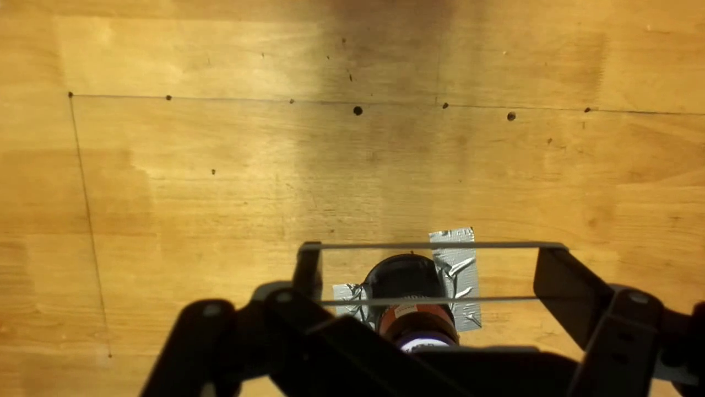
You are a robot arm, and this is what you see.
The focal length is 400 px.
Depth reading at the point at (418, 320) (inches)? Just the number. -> 13.6
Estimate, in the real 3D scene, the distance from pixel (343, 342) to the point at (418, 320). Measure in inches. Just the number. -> 10.7
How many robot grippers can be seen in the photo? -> There is one gripper.
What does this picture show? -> A black robot gripper is over a wooden surface marked with thin lines and dark spots, with a dark round object and silver tape partly visible behind the gripper.
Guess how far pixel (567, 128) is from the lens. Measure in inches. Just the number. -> 16.5
